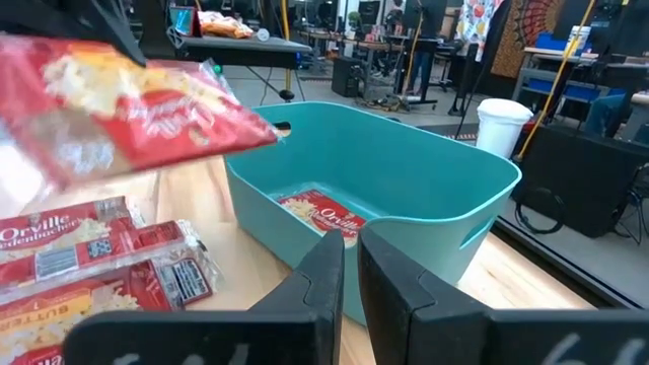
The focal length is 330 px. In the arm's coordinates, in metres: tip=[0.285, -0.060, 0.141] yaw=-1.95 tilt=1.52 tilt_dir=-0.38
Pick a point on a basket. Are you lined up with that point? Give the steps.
Basket: pixel (407, 183)
Going straight down, the gripper lands: below the picture
Offset right in the picture ≈ 0.094 m
Offset up in the picture ≈ 0.260 m
Picture right, in the arm's axes = (cos(yaw), sin(yaw)) = (cos(-1.95), sin(-1.95)) = (-0.370, -0.929)
Picture up, in the arm's axes = (-sin(yaw), cos(yaw)) = (0.929, -0.370)
Move = offset right · picture right + offset up · picture up = 0.094 · (-0.370, -0.929) + 0.260 · (0.929, -0.370) = (0.207, -0.184) m
New position = tip + move = (0.285, -0.060) + (0.207, -0.184) = (0.492, -0.244) m
Distance to move = √(0.207² + (-0.184)²) = 0.277 m
Lined up (within 0.02 m)? 0.277 ≥ 0.02, so no
